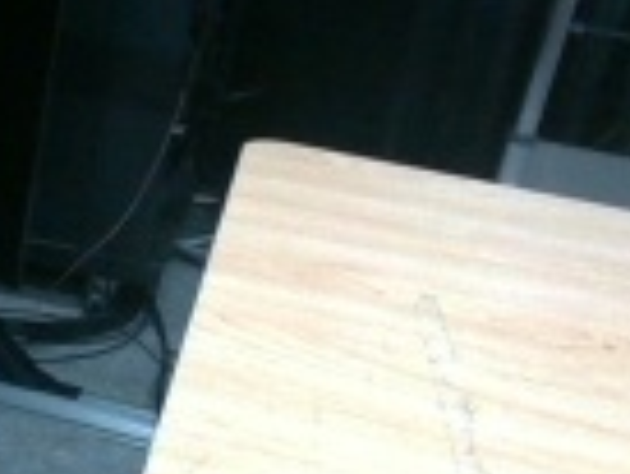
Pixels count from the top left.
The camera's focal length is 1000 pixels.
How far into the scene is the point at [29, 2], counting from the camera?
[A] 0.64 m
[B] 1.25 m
B
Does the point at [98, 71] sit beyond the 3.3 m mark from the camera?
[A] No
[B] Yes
A
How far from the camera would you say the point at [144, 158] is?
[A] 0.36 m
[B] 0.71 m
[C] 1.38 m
C
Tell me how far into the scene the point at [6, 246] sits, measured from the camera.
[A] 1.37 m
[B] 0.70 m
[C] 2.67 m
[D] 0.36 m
A
